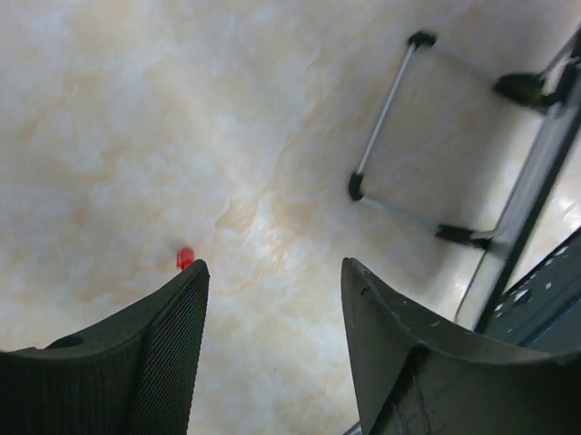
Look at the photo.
Along the viewing direction, how far away is the spot at pixel (506, 326)? Use a full sentence. Answer: The spot at pixel (506, 326) appears at a camera distance of 42.4 centimeters.
does the camera sit more than 19 centimeters from the spot at pixel (249, 190) Answer: yes
How far away does the spot at pixel (371, 105) sit from the point where this was shot? Use a full sentence. Answer: From the lens, the spot at pixel (371, 105) is about 34.6 centimeters away.
What's the distance to the spot at pixel (322, 195) from the camera position? Use a full sentence. Answer: The image puts the spot at pixel (322, 195) at a depth of 34.7 centimeters.
Is the spot at pixel (55, 260) at a shallower depth than the spot at pixel (323, 344)? Answer: yes
